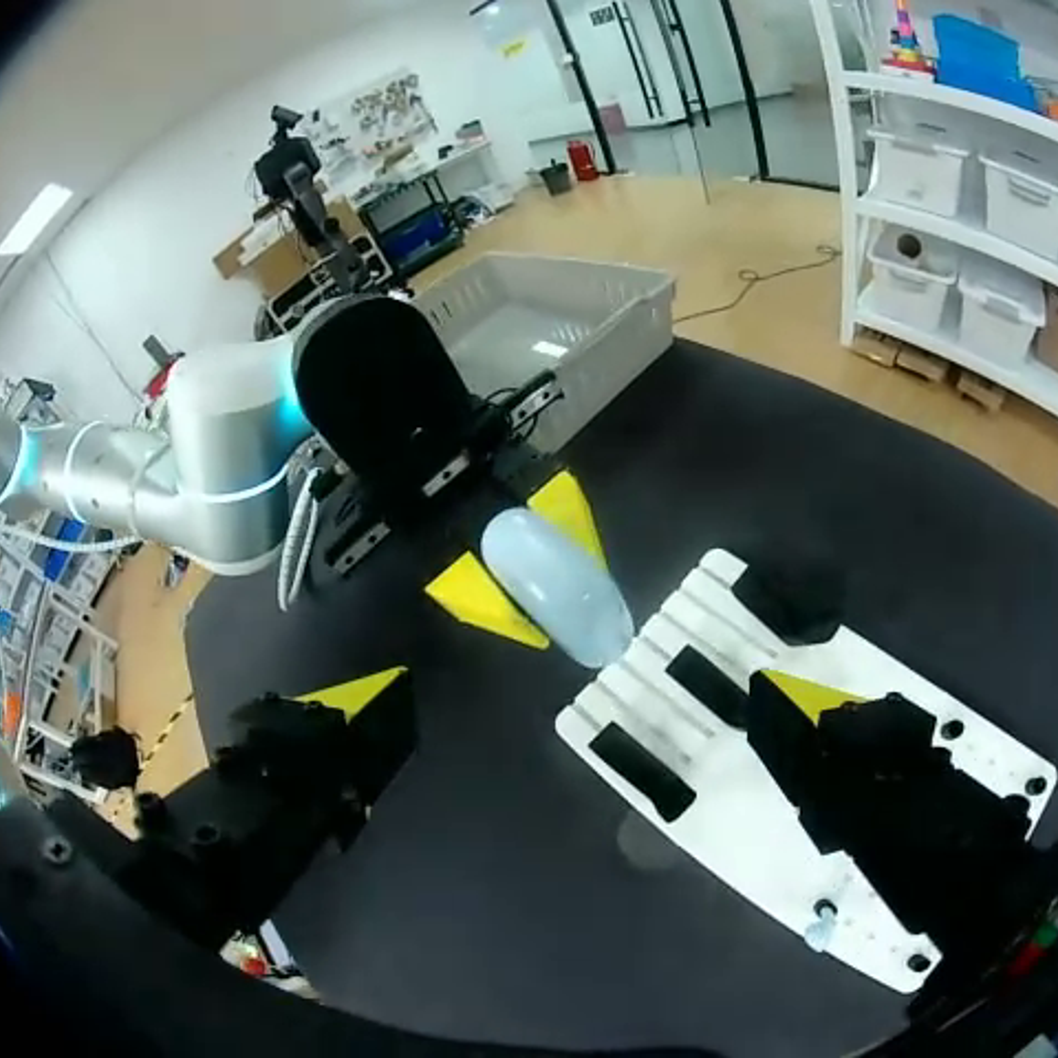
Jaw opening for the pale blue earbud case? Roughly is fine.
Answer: 1 in.
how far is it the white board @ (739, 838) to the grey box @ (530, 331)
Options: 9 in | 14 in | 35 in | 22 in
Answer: 22 in
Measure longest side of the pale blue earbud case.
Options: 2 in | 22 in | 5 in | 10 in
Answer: 2 in
